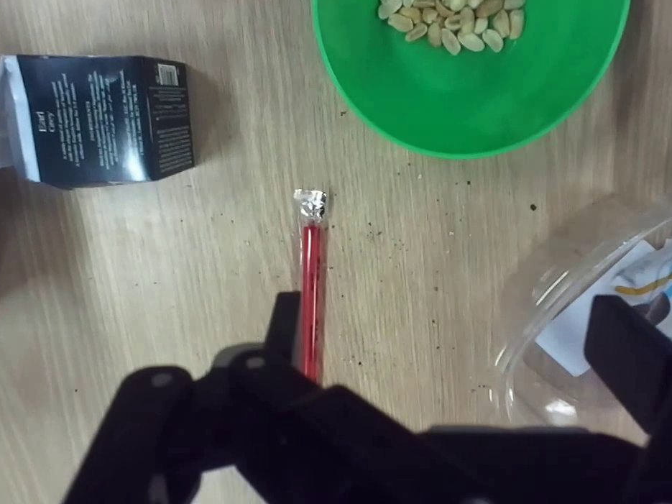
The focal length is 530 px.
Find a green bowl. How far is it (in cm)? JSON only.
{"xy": [463, 106], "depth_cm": 32.0}
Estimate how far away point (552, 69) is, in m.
0.302
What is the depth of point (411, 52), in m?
0.327
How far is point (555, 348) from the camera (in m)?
0.380
